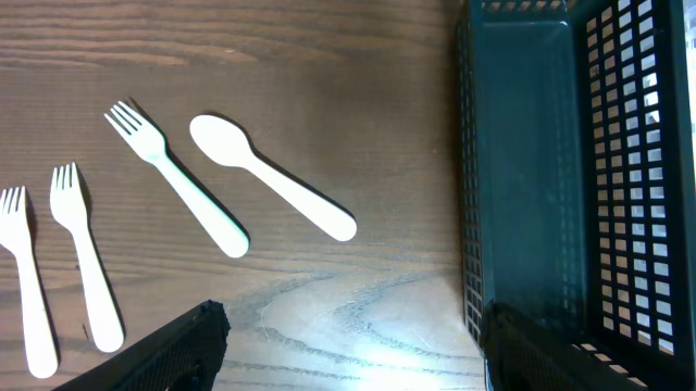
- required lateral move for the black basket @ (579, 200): Right.
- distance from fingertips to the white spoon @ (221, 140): 240 mm.
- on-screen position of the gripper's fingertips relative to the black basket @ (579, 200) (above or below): Below.
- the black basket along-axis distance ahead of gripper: 189 mm.
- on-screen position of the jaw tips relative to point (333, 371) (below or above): Above.
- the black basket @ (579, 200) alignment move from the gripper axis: 190 mm to the right / 59 mm down.
